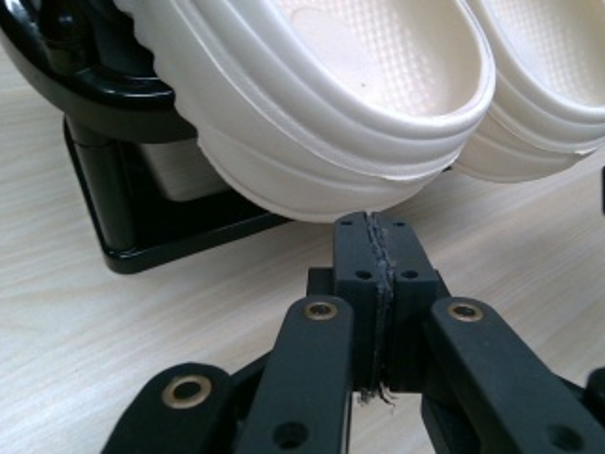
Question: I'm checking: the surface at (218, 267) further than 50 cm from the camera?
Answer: no

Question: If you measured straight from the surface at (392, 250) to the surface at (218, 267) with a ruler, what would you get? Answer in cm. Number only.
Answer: 15.7

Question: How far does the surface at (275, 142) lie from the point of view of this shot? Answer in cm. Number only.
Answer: 12.3

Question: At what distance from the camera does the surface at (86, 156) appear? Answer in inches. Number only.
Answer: 6.8

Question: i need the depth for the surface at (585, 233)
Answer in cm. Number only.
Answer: 28.9

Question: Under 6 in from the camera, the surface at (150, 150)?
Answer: no

